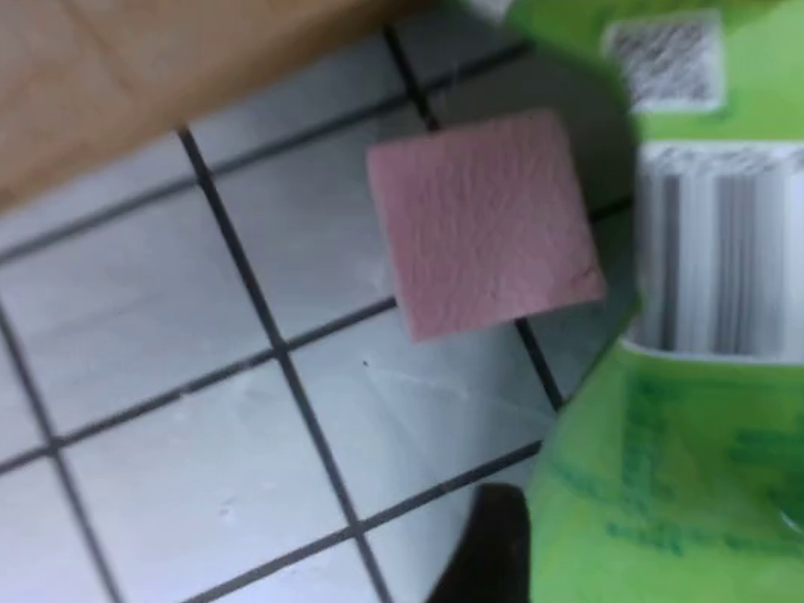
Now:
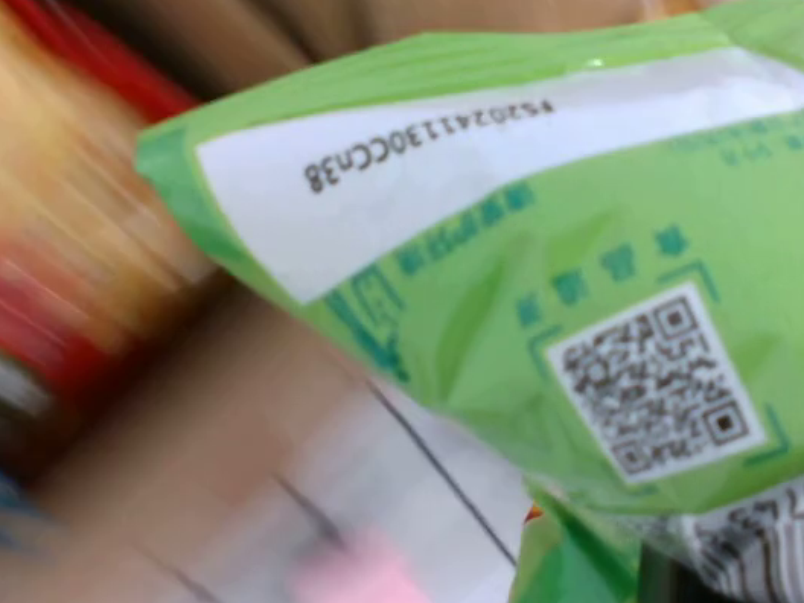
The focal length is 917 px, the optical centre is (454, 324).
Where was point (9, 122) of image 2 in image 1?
out of view
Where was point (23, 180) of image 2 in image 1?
out of view
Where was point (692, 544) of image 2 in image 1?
moved
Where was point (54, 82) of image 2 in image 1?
out of view
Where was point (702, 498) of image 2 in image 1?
moved
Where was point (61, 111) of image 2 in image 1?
out of view
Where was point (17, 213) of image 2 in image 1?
out of view
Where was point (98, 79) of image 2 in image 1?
out of view
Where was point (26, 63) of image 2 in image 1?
out of view
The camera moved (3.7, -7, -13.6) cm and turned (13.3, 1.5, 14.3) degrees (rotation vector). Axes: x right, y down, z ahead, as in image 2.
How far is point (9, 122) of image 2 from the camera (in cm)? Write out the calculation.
Same point in image 1: out of view, so can't triangulate
Depth by eye ≈ 27.2 cm
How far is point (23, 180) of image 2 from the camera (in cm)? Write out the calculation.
Same point in image 1: out of view, so can't triangulate
Depth by eye ≈ 26.4 cm
